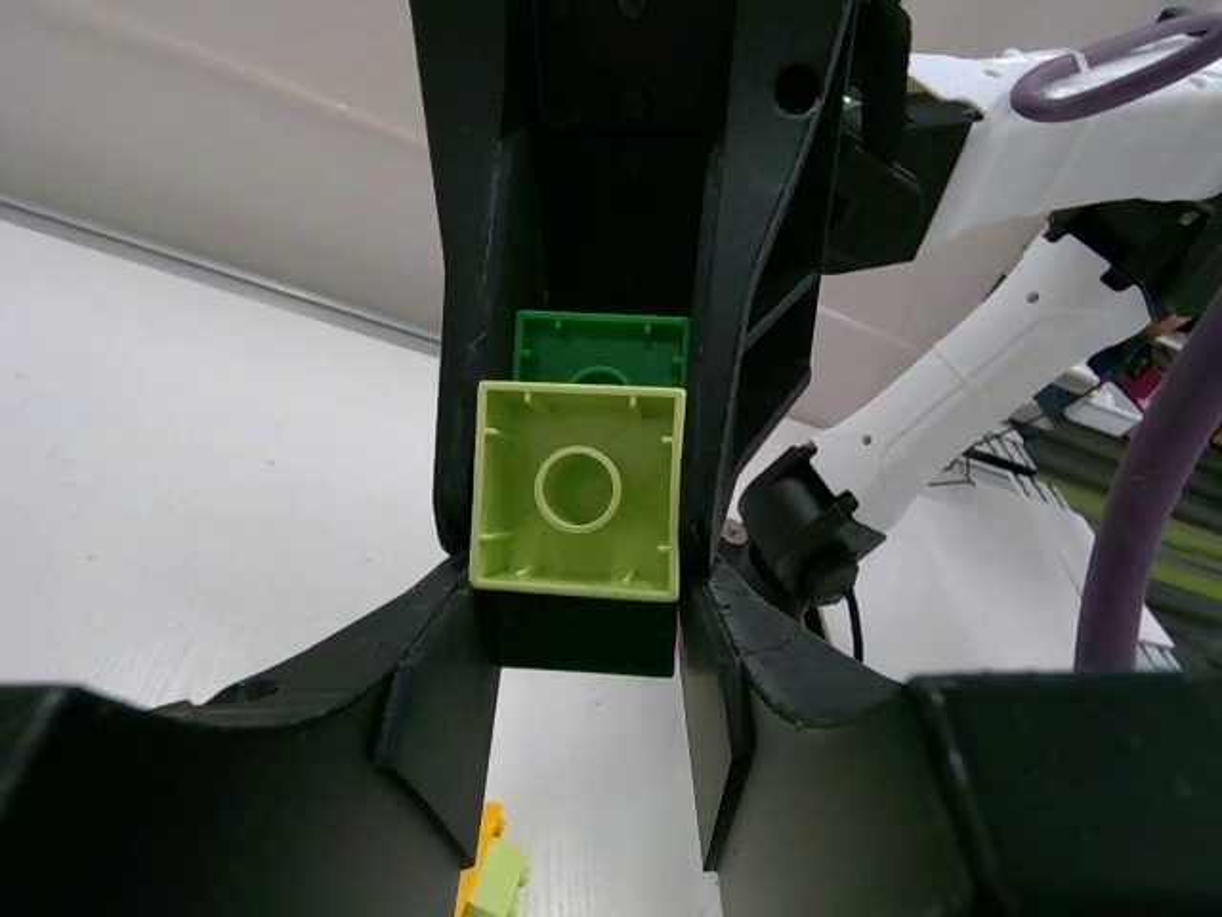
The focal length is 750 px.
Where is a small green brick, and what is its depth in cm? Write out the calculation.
Location: (579, 463)
Edges: (572, 594), (581, 384)
Size in pixels = sqrt((581 - 572)^2 + (594 - 384)^2) = 210 px
Physical size: about 3.1 cm
Distance = focal length * physical size / size in pixels = 750 * 3.1 / 210 = 11.1 cm
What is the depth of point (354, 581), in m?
0.461
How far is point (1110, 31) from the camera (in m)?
0.579
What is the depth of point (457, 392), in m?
0.119
